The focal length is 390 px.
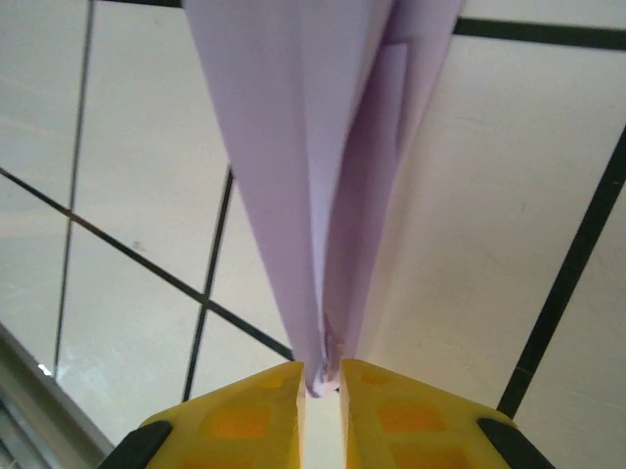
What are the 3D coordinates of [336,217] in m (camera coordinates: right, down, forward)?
(0.007, -0.006, 0.108)

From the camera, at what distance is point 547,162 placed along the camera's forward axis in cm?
8.2

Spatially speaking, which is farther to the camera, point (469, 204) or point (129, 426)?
point (129, 426)

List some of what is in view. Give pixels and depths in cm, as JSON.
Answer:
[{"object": "creased paper", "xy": [304, 147], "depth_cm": 11.3}]

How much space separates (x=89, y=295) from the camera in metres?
0.188

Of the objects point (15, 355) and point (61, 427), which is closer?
point (61, 427)

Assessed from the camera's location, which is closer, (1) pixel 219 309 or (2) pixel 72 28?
(1) pixel 219 309

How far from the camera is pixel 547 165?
0.082 m

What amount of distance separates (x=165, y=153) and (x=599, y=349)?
0.146 meters

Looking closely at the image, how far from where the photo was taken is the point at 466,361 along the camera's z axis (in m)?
0.094

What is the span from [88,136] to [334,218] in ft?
0.443

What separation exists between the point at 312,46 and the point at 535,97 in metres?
0.059

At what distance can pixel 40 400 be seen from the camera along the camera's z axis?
230mm

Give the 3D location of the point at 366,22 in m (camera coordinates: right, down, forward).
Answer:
(0.014, -0.055, 0.098)

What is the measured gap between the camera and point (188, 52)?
136mm

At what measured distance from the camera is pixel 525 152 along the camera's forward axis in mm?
84

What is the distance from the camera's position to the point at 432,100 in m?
0.093
